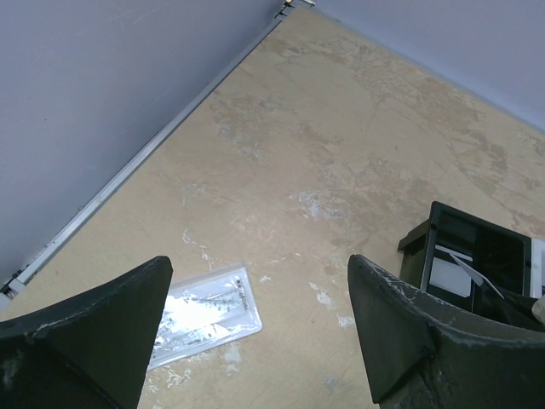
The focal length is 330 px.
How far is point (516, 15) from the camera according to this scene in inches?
18.86

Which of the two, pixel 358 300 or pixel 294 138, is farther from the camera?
pixel 294 138

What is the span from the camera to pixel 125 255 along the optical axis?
38.6 cm

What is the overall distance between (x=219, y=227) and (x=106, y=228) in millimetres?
135

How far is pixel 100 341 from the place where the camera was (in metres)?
0.086

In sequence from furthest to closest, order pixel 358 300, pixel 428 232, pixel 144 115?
pixel 144 115
pixel 428 232
pixel 358 300

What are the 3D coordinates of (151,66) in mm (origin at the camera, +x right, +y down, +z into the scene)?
(-155, -175, 406)

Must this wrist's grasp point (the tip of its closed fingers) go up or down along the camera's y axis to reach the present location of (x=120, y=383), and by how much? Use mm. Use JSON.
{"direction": "down", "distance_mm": 27}

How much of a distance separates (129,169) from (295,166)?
22.4 centimetres

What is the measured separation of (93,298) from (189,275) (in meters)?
0.301

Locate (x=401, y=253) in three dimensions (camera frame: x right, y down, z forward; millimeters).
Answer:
(163, 60, 431)

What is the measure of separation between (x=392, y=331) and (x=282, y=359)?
0.299m

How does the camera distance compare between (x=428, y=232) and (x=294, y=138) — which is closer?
(x=428, y=232)

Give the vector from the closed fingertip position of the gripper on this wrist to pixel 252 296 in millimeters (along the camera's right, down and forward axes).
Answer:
(-20, 77, 233)

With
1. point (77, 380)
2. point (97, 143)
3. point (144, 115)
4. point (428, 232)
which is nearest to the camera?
point (77, 380)

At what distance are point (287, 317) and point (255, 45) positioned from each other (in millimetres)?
438

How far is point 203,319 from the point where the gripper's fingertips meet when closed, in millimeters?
248

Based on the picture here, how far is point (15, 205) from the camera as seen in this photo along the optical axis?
13.43 inches

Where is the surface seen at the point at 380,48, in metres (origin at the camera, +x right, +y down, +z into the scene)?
(0.185, -0.285, 0.589)

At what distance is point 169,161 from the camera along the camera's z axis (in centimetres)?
44.3

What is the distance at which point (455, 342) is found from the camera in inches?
2.45

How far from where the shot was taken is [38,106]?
11.96 inches

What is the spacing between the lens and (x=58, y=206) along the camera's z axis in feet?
1.296

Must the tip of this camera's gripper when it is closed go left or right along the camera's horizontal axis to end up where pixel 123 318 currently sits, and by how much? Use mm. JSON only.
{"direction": "left", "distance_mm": 38}

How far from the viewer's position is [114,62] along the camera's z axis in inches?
13.88

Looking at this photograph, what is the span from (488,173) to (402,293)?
0.504 metres

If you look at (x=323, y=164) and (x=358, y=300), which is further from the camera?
(x=323, y=164)
